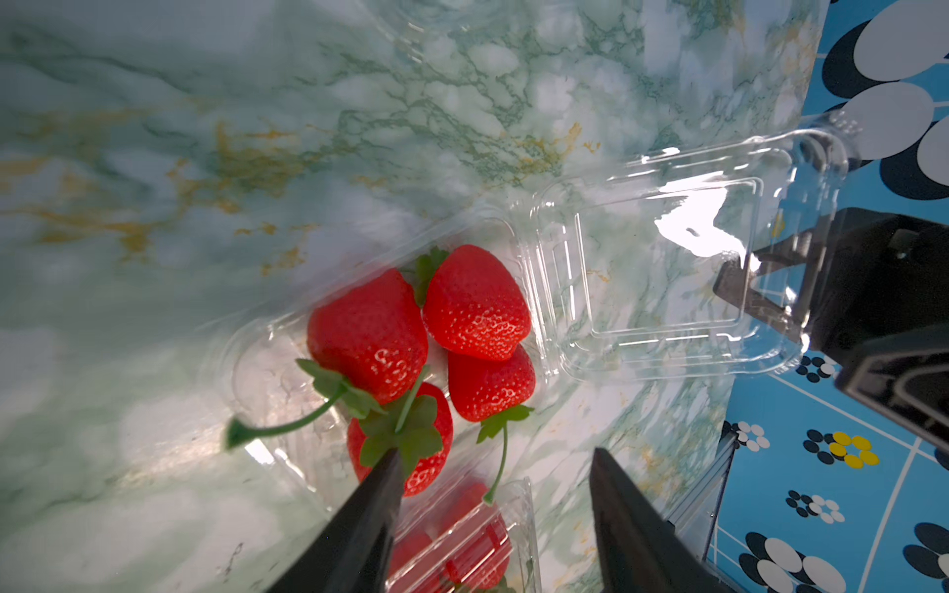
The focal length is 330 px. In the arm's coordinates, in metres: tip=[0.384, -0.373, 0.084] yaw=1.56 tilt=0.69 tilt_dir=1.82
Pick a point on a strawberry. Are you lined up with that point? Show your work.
Strawberry: pixel (476, 314)
Spot straight below the gripper: (421, 393)
Offset right in the picture ≈ 0.020 m
Offset up in the picture ≈ 0.029 m
Picture right, in the arm's axes = (cos(yaw), sin(yaw)) = (cos(1.56), sin(1.56)) = (0.011, 1.000)
Picture up, in the arm's axes = (-sin(yaw), cos(yaw)) = (-1.000, 0.011)
Move = offset right * picture right + offset up * picture up = 0.020 * (0.011, 1.000) + 0.029 * (-1.000, 0.011) = (-0.029, 0.020) m
Goal = tip + move = (0.384, -0.373) + (-0.029, 0.020) = (0.355, -0.353) m
Length of the move = sqrt((-0.029)^2 + 0.020^2) = 0.035 m
Lined up (within 0.02 m)? 0.035 >= 0.02, so no
